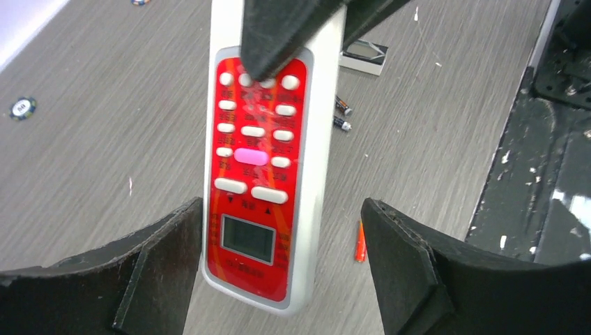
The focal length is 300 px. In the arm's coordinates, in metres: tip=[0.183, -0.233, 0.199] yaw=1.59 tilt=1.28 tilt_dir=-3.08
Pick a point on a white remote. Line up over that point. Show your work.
White remote: at (270, 116)
Spot straight below the gripper: (288, 205)
Offset right in the picture ≈ 0.001 m
Offset up in the picture ≈ 0.019 m
Picture right, in the arm's axes = (cos(yaw), sin(yaw)) = (cos(1.59), sin(1.59)) = (-0.019, 1.000)
Picture up, in the arm's axes = (-sin(yaw), cos(yaw)) = (-1.000, -0.019)
Move = offset right × picture right + offset up × picture up = 0.001 × (-0.019, 1.000) + 0.019 × (-1.000, -0.019) = (-0.019, 0.001) m
Target = tip + move = (0.183, -0.233) + (-0.019, 0.001) = (0.164, -0.232) m
Distance to move = √((-0.019)² + 0.001²) = 0.019 m
Lined up already (within 0.02 m)? 0.019 < 0.02, so yes
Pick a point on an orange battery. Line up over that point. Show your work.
Orange battery: at (359, 255)
Spot straight below the gripper: (288, 205)
Offset right in the picture ≈ 0.044 m
Offset up in the picture ≈ -0.003 m
Picture right, in the arm's axes = (cos(yaw), sin(yaw)) = (cos(1.59), sin(1.59)) = (-0.019, 1.000)
Picture up, in the arm's axes = (-sin(yaw), cos(yaw)) = (-1.000, -0.019)
Move = offset right × picture right + offset up × picture up = 0.044 × (-0.019, 1.000) + (-0.003) × (-1.000, -0.019) = (0.002, 0.044) m
Target = tip + move = (0.183, -0.233) + (0.002, 0.044) = (0.185, -0.189) m
Distance to move = √(0.002² + 0.044²) = 0.044 m
Lined up already (within 0.02 m)? 0.044 ≥ 0.02, so no
